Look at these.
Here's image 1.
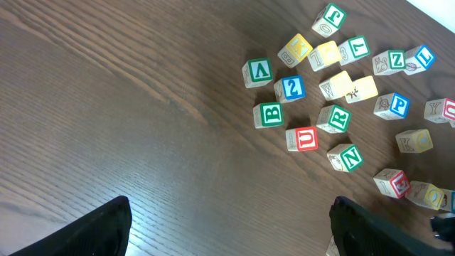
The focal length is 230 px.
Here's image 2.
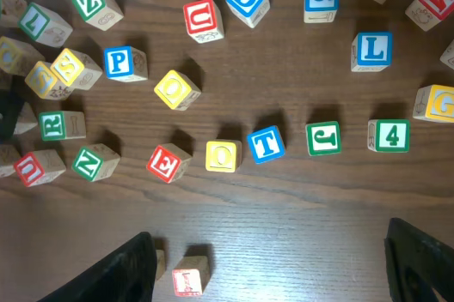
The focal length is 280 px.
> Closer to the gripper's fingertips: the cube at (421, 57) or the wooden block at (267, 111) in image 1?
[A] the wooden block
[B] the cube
[A]
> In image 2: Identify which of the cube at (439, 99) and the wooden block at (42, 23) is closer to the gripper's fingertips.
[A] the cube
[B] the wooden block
[A]
